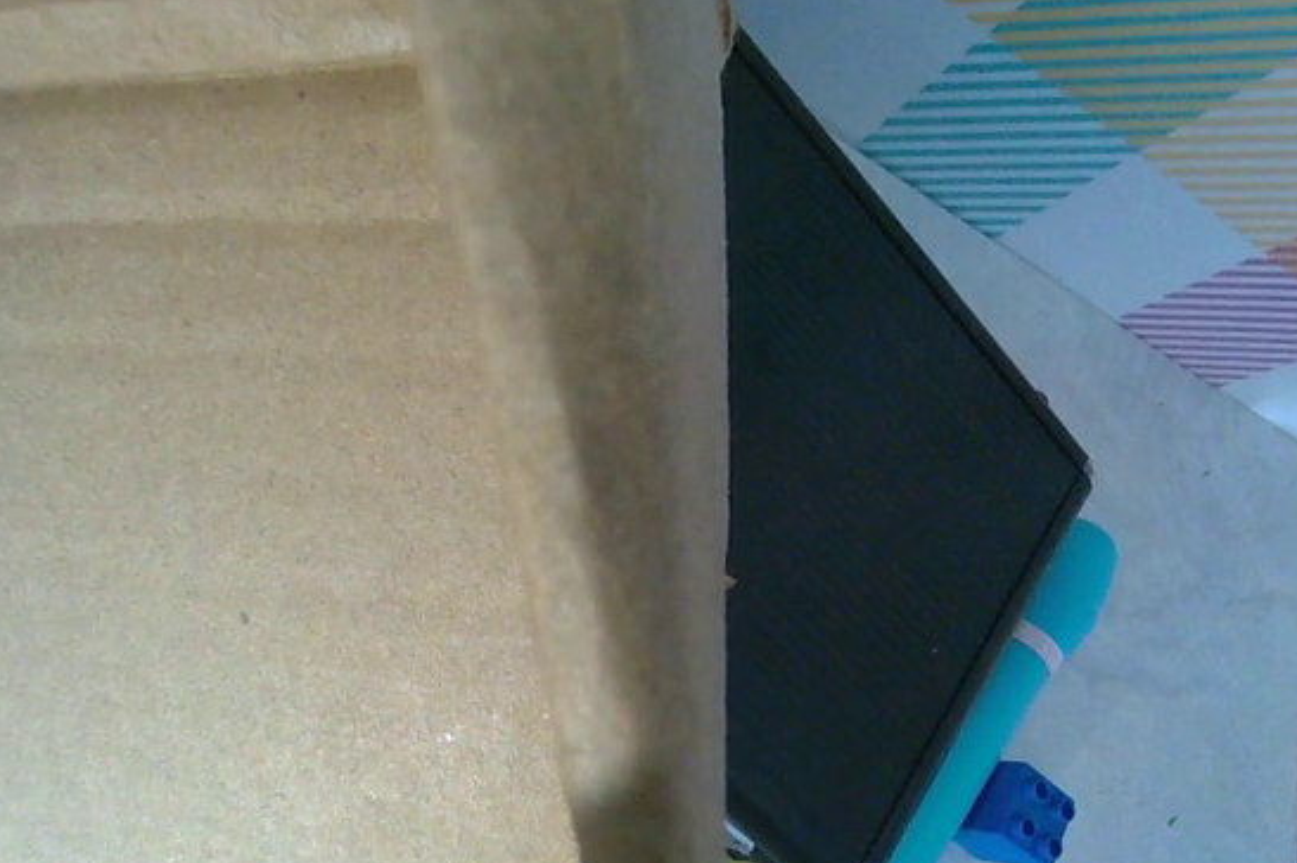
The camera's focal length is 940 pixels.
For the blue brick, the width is 38 mm.
